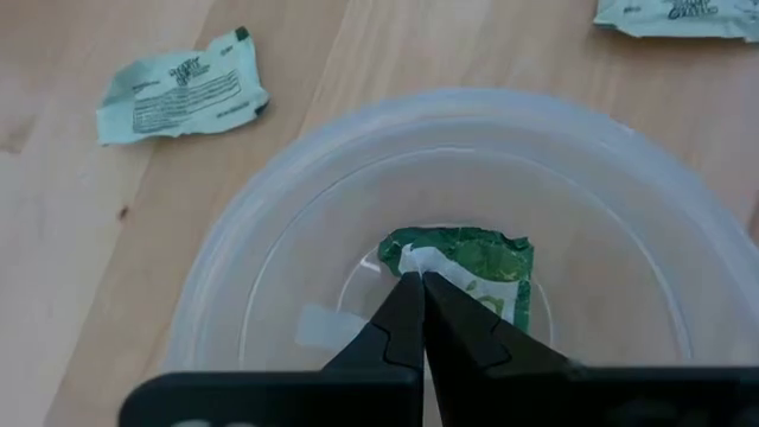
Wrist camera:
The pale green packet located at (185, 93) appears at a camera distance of 12.8 centimetres.
